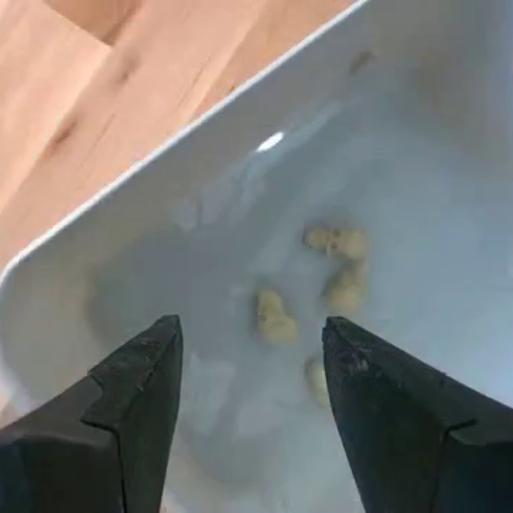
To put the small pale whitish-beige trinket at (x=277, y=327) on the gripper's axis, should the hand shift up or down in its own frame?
Down

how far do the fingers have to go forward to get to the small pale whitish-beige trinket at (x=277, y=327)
Roughly 0.085 m

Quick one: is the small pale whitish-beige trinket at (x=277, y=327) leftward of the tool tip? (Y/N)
N

